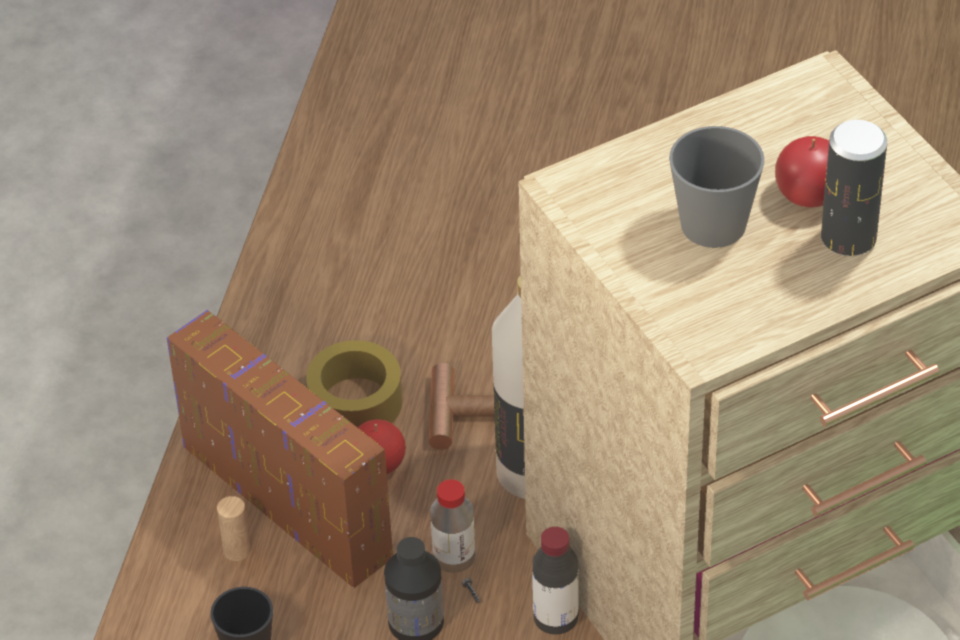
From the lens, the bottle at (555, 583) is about 2.99 metres away.
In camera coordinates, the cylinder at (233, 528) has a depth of 3.09 metres.
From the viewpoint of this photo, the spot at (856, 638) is 3.01 metres away.
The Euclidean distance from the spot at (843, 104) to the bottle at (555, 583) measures 0.60 metres.
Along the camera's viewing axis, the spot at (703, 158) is 2.69 metres out.
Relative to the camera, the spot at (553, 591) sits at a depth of 3.00 metres.
